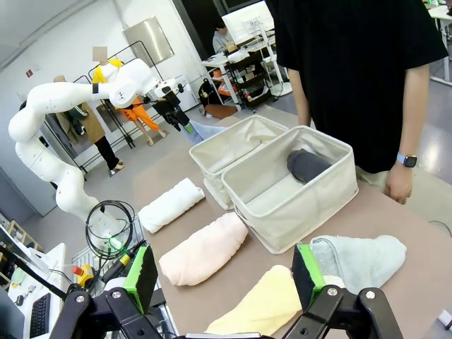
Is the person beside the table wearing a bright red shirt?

No, the person's shirt is black.

What gripper opening do I need for the white towel located at 171,203? (Unit: cm) No need to be exact. Spell it out.

nine centimetres

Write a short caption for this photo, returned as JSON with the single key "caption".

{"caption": "Rolled cloths lie around a fabric bin on a table as a white robot arm reaches in"}

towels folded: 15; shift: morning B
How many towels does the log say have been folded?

The log says 15 towels have been folded.

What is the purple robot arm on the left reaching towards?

The arm is white, and reaches towards the bin.

What's the biggest dimension of the white towel located at 171,203? (Unit: cm) No need to be exact. Spell it out.

twenty-two centimetres

